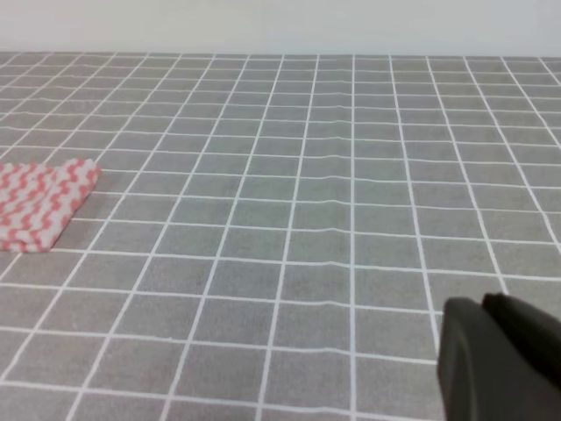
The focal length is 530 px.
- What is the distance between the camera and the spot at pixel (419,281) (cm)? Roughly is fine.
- Measured from the camera, the spot at pixel (419,281) is 34 centimetres away.
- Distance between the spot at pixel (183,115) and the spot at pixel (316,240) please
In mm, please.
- The distance from the spot at pixel (183,115) to the spot at pixel (316,240) is 248 millimetres.
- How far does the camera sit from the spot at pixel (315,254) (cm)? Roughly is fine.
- From where the picture was taken, the spot at pixel (315,254) is about 36 centimetres away.
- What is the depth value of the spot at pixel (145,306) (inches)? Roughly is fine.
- The spot at pixel (145,306) is at a depth of 13 inches.
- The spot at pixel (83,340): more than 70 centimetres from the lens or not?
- nope
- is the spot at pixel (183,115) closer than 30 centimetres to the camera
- nope
